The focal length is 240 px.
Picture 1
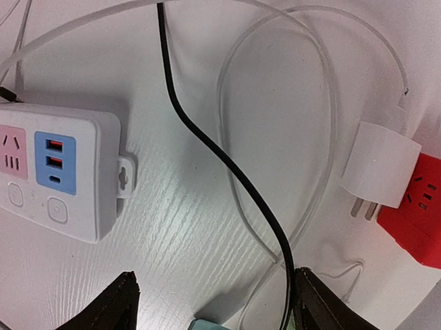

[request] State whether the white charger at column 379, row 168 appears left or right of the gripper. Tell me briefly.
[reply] Pretty sure it's right.
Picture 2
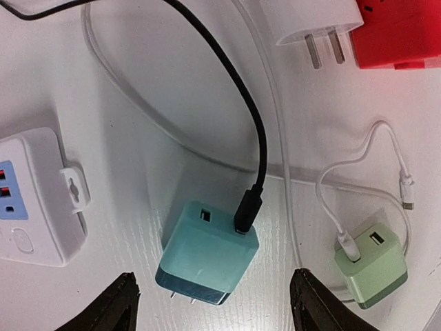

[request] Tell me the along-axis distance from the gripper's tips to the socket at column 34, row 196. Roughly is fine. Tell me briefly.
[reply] Still 2 cm.
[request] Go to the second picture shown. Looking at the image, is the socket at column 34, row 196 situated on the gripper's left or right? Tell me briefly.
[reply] Easy: left.
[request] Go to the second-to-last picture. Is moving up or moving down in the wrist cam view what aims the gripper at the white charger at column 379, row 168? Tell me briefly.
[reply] The answer is up.
